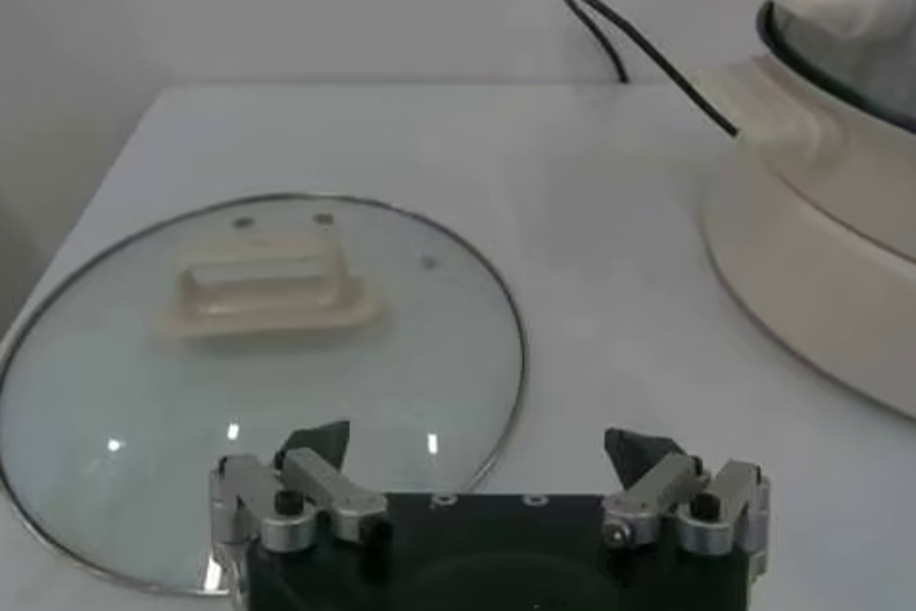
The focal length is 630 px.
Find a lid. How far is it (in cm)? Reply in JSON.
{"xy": [285, 312], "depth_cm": 32.9}
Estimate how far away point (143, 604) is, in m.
0.249
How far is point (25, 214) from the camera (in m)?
0.678
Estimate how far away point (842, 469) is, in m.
0.313
